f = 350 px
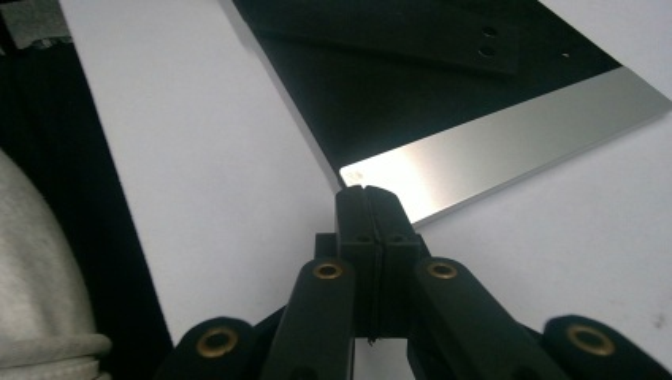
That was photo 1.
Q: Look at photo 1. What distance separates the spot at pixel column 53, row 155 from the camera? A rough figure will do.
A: 202 mm
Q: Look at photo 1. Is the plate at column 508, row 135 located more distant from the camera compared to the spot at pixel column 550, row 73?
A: no
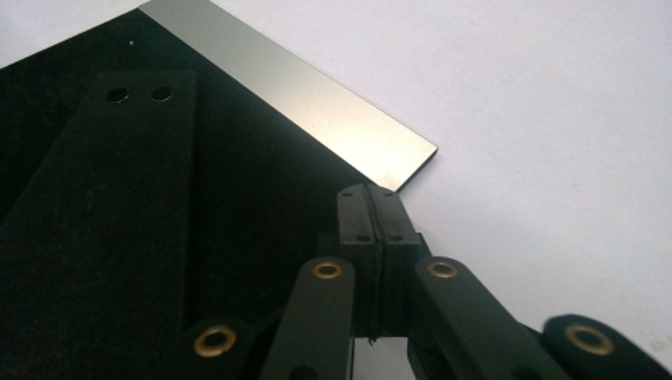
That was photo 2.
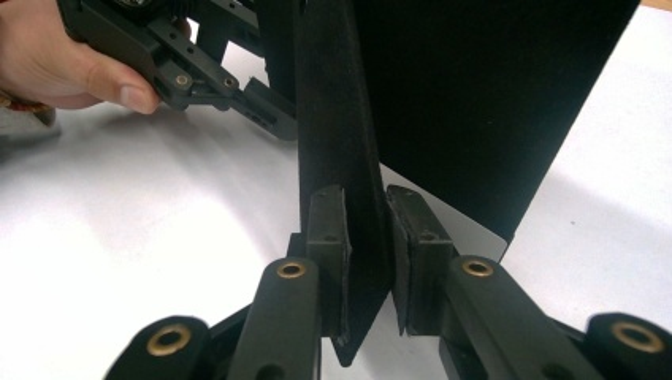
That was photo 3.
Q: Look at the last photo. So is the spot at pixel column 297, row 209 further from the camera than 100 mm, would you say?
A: yes
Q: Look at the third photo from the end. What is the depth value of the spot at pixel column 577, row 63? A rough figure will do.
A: 177 mm
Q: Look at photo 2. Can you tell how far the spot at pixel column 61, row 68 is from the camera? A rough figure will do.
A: 130 mm
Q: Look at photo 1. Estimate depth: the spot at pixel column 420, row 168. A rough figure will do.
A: 119 mm
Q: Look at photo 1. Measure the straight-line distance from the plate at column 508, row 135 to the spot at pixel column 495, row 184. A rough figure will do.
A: 33 mm
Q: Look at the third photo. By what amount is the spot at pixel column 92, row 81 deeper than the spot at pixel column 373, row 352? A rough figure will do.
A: 35 mm
